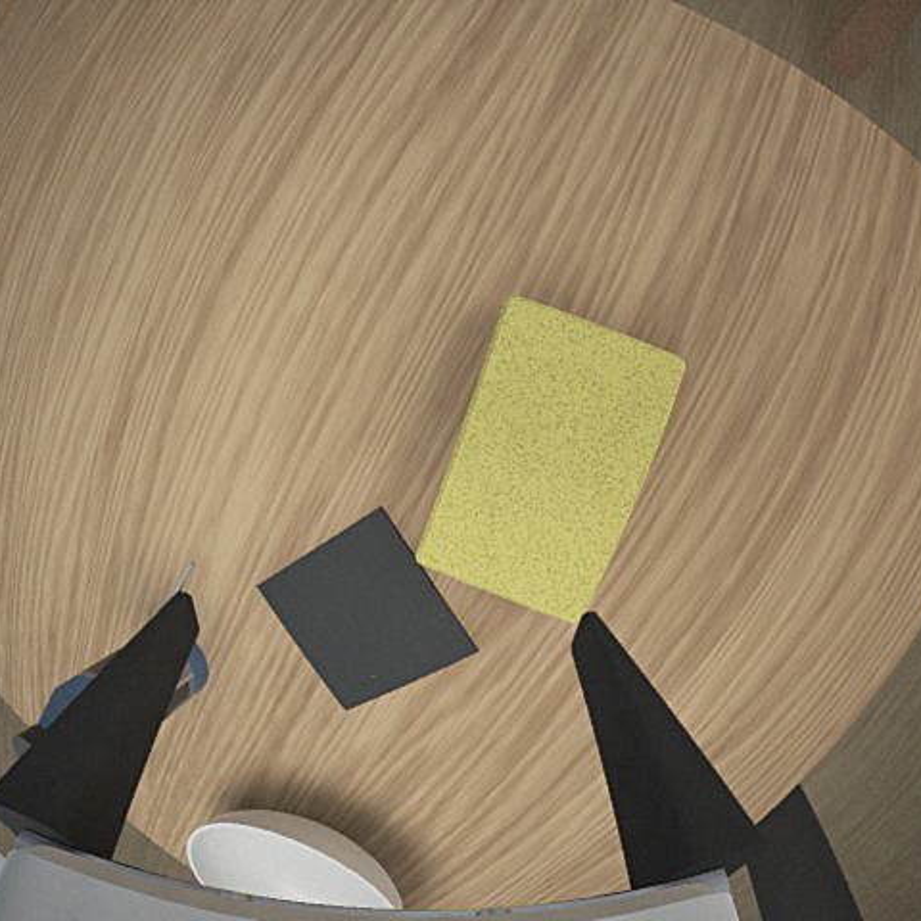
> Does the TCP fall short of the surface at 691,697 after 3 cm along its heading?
yep
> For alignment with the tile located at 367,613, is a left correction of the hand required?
yep
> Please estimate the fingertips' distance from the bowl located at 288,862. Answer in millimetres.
Around 312 mm to the bowl located at 288,862.
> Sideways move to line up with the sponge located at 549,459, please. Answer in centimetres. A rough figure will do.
Estimate: 6 cm right.
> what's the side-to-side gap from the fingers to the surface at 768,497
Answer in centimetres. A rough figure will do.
17 cm right to line up with the surface at 768,497.
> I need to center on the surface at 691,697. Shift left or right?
Looks like right.
